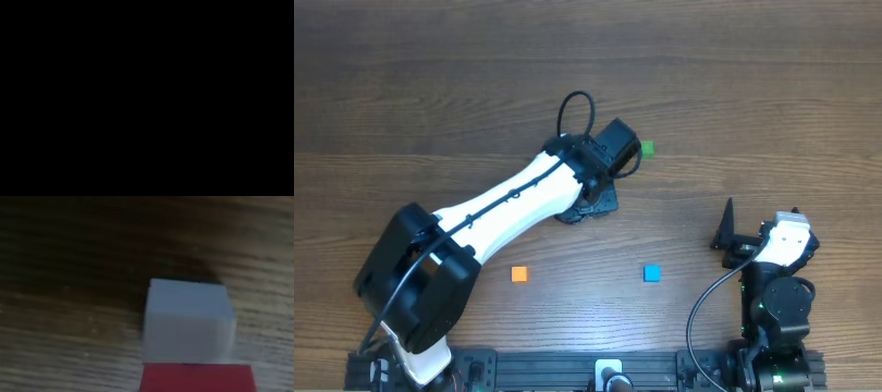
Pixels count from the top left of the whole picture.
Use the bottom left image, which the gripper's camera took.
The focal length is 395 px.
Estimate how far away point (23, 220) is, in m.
0.126
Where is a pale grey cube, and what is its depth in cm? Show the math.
Position in the image: (190, 321)
Edges: (144, 320), (235, 323)
Apparent size = √((235 - 144)² + (323 - 320)²) = 91 px
True size ≈ 2.6 cm
Depth = focal length · true size / apparent size = 395 · 2.6 / 91 = 11.3 cm
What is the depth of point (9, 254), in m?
0.129
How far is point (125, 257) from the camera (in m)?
0.131
